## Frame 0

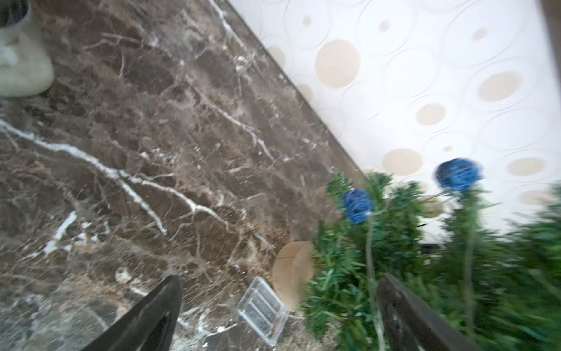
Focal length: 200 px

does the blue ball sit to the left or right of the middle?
right

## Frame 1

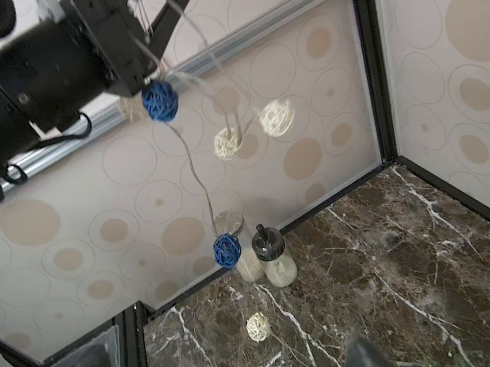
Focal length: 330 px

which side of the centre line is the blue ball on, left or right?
left

